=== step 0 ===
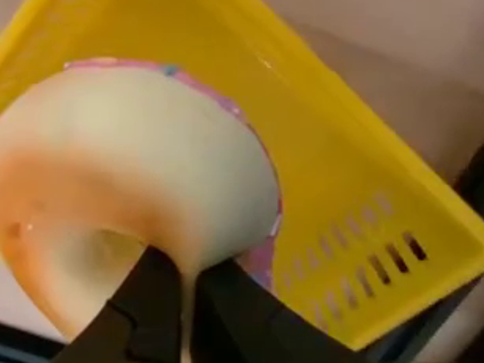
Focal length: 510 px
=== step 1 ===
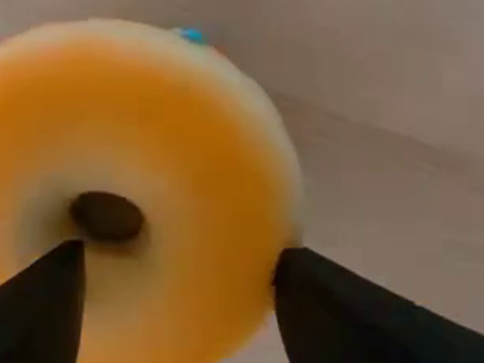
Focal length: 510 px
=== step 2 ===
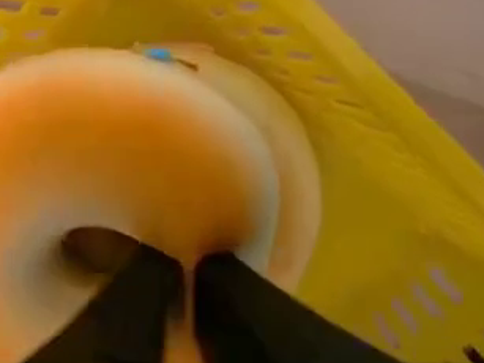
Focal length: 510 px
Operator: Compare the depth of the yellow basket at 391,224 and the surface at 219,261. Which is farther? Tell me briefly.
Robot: The yellow basket at 391,224 is the more distant one.
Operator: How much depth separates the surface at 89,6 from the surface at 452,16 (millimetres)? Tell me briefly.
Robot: 22 mm farther.
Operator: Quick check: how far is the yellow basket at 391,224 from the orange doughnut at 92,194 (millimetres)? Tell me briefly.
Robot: It comes to 104 mm.
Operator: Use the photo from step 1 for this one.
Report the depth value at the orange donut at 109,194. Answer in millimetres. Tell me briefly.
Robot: That's 102 mm.
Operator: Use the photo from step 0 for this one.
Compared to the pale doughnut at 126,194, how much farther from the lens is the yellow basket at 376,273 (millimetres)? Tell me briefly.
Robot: 101 mm behind.
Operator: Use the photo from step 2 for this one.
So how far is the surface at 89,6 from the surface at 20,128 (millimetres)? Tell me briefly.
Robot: roughly 57 mm
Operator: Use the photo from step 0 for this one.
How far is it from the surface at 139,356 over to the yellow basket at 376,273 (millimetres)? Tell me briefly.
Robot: Just about 148 mm.
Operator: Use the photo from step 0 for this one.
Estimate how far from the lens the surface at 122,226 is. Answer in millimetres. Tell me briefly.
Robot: Around 97 mm.
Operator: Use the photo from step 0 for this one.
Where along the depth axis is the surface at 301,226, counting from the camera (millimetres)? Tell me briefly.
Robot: Depth: 225 mm.
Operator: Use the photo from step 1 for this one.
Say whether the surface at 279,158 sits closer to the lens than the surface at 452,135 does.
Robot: Yes
